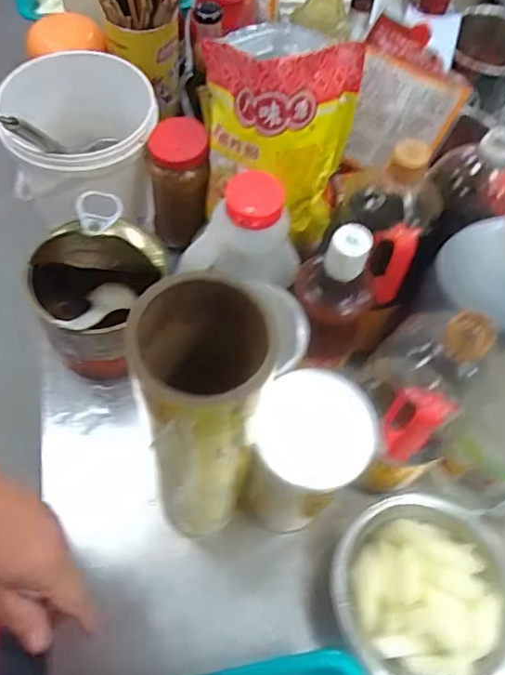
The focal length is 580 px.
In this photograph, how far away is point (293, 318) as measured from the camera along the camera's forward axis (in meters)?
0.545

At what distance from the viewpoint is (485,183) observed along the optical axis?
610 millimetres

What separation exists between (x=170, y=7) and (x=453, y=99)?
1.228 feet

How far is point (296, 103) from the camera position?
562mm

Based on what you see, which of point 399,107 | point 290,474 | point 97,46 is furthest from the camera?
point 97,46

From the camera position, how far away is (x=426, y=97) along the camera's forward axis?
2.272ft

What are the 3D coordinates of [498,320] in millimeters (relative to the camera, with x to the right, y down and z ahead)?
(223, -18, 539)

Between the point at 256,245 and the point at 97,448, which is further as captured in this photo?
the point at 97,448

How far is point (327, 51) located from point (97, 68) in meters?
0.358

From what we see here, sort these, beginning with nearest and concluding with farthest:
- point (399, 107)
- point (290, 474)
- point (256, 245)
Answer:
1. point (290, 474)
2. point (256, 245)
3. point (399, 107)

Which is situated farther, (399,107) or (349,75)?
(399,107)

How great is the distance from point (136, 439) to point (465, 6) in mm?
901

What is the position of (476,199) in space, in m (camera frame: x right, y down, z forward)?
(0.236, -0.148, 0.614)

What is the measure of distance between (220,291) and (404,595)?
1.303 ft

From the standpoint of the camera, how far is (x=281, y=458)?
481mm

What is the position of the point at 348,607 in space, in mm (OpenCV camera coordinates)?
(89, 251, 575)

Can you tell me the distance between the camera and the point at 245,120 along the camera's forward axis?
0.587m

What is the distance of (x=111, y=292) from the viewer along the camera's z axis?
0.687 metres

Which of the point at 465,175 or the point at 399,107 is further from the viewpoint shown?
the point at 399,107

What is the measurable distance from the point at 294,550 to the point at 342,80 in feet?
1.617

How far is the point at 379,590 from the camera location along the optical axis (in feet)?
1.941

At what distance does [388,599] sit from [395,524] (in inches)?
2.76

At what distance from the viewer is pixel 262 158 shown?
0.599 metres
